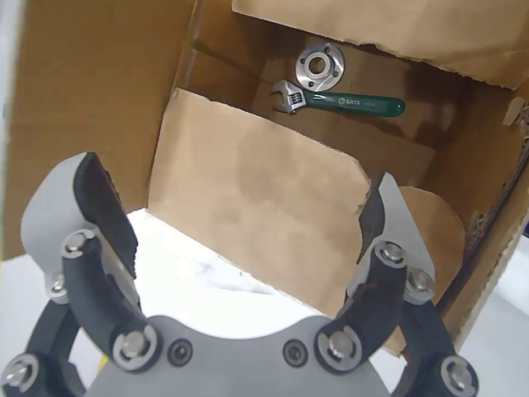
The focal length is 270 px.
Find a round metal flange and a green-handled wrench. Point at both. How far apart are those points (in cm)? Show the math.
Round metal flange: pixel (320, 66), depth ~ 32.4 cm
Green-handled wrench: pixel (297, 97), depth ~ 34.9 cm
Offset across the image ~ 3.9 cm
Depth offset = 34.9 - 32.4 = 2.5 cm
Straight-line distance = sqrt(offset across the image**2 + depth offset**2) = sqrt(3.9**2 + 2.5**2) = 4.6 cm
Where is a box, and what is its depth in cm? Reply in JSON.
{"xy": [271, 195], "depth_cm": 20.8}
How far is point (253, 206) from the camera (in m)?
0.218
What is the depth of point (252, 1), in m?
0.242
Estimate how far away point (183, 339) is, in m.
0.066
